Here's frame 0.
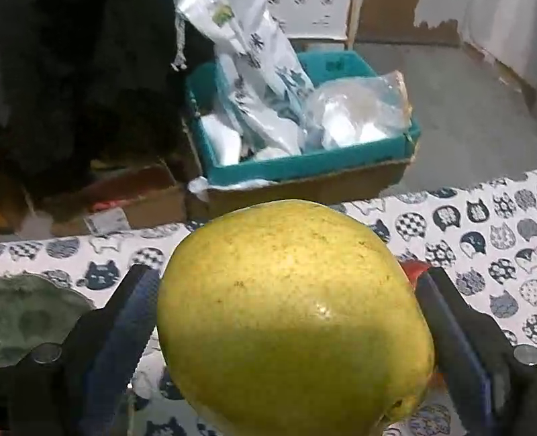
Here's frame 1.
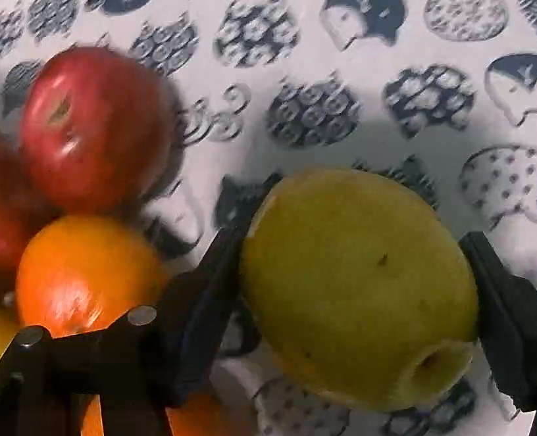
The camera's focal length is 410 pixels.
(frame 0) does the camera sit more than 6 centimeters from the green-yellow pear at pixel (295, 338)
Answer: yes
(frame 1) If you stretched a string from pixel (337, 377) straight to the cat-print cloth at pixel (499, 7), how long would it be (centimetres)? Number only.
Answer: 18.1
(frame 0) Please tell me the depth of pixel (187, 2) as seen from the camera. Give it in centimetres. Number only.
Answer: 47.0
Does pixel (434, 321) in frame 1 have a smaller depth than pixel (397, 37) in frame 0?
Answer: yes
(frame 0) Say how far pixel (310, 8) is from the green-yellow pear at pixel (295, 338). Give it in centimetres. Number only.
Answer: 78.2
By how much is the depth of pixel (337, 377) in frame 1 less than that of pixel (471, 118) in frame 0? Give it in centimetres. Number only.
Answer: 126.3
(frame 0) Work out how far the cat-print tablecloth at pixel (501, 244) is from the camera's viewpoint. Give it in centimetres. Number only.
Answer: 47.2
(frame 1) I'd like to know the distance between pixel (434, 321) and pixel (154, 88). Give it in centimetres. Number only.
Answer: 13.7
